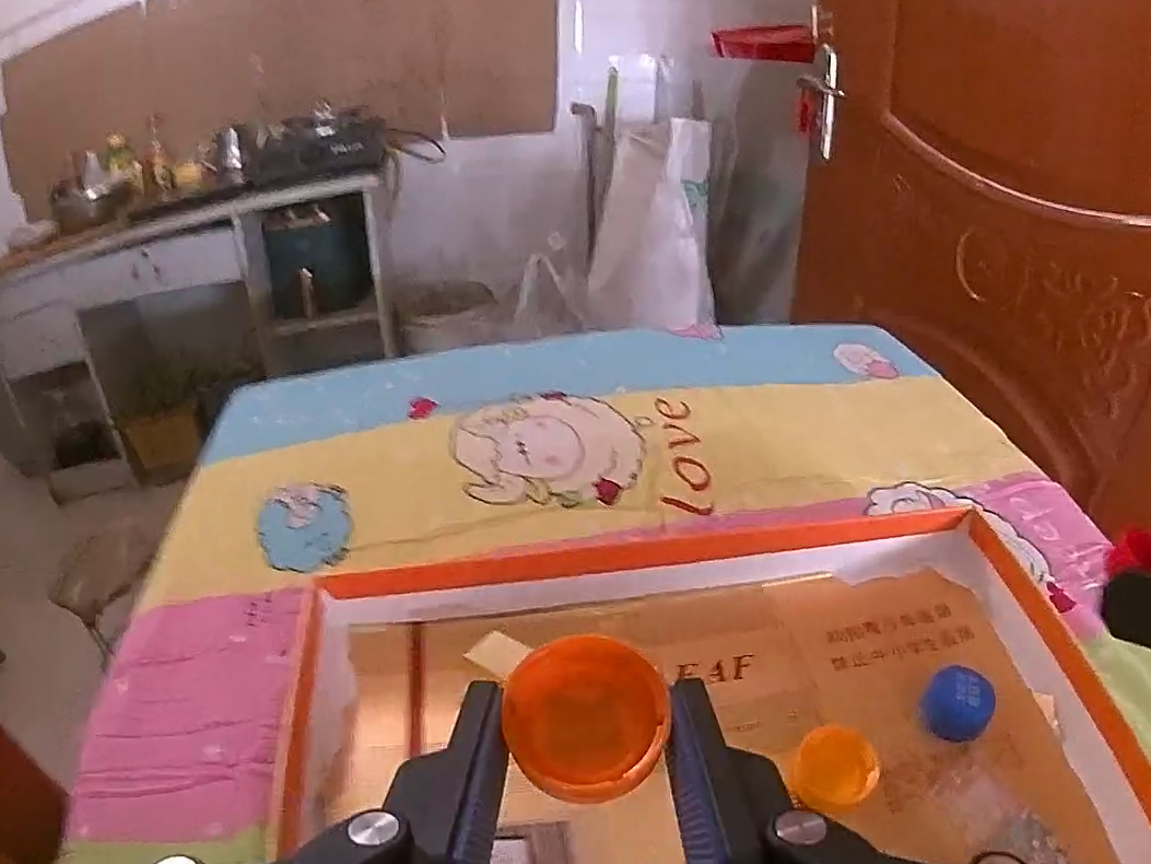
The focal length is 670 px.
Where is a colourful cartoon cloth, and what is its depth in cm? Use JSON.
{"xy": [629, 431], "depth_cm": 39.0}
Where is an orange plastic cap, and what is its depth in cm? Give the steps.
Location: (586, 708)
Endpoints: (586, 634), (586, 802)
Size in pixels = 802 - 634 = 168 px
True size: about 3.0 cm
Distance from the camera = focal length * true size / size in pixels = 670 * 3.0 / 168 = 12.0 cm
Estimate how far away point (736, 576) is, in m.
0.283
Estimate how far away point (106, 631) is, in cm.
114.7
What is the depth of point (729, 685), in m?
0.247
